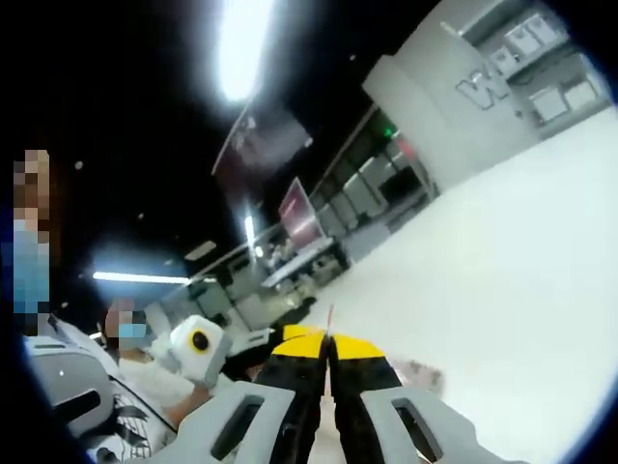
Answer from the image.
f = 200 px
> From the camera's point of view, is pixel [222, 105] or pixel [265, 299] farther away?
pixel [265, 299]
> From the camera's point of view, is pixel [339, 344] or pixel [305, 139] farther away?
pixel [305, 139]
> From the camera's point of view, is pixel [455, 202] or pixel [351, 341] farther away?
pixel [455, 202]
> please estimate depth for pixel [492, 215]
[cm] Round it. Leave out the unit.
33
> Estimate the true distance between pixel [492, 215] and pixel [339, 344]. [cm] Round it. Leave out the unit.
44
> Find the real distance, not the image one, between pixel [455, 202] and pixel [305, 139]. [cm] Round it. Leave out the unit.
59
